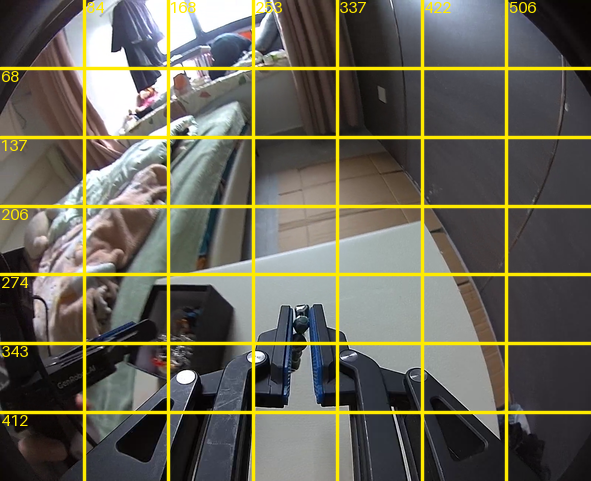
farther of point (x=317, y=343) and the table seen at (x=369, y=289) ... The table seen at (x=369, y=289).
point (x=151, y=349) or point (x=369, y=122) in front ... Point (x=151, y=349).
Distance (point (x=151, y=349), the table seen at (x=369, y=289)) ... 28.6 cm.
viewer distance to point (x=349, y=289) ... 25.5 cm.
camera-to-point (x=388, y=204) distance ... 93.3 cm.
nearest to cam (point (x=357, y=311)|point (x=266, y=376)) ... Point (x=266, y=376).
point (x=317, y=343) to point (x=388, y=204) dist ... 95.9 cm.
